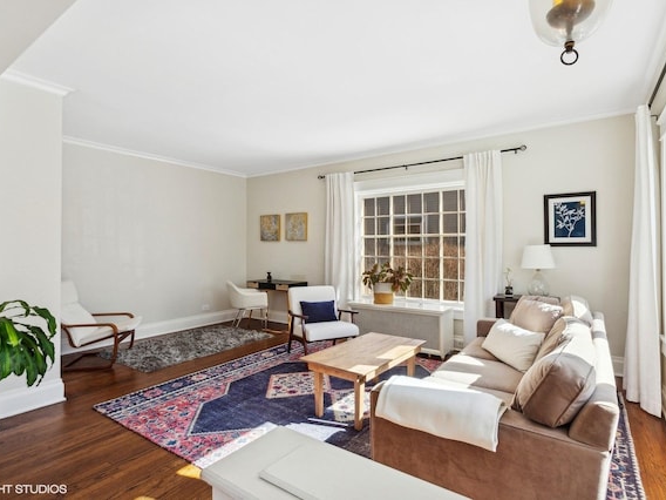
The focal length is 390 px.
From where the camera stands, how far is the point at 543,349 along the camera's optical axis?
2.43 metres

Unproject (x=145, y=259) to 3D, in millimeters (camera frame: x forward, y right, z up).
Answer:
(5636, -2667, -143)

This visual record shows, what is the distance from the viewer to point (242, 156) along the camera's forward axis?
564 centimetres

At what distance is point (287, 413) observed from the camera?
3016 millimetres

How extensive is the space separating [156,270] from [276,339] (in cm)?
208

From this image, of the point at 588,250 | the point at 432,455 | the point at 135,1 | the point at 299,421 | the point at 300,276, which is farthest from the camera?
the point at 300,276

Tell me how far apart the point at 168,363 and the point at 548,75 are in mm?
4505

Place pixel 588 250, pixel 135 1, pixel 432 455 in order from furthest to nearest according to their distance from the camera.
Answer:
pixel 588 250
pixel 135 1
pixel 432 455

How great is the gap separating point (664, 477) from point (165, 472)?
9.34 feet

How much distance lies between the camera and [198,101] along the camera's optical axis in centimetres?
356

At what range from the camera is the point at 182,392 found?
11.3 feet

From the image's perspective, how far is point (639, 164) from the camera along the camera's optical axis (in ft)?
10.3

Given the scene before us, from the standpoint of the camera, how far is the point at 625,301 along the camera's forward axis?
3.68 metres

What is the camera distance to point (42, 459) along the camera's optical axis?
2437 millimetres

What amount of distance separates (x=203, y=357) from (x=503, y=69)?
13.5 ft

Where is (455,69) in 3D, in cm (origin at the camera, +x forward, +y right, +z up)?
(287, 91, 134)

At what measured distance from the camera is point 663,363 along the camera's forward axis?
3.05 metres

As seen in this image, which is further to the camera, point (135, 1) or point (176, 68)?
point (176, 68)

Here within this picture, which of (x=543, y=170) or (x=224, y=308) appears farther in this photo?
(x=224, y=308)

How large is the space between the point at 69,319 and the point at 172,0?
3.47 m

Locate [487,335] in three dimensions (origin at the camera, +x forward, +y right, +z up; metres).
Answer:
(3.54, 1.42, -0.78)

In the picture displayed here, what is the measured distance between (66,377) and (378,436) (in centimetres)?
349

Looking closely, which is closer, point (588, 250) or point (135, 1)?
point (135, 1)
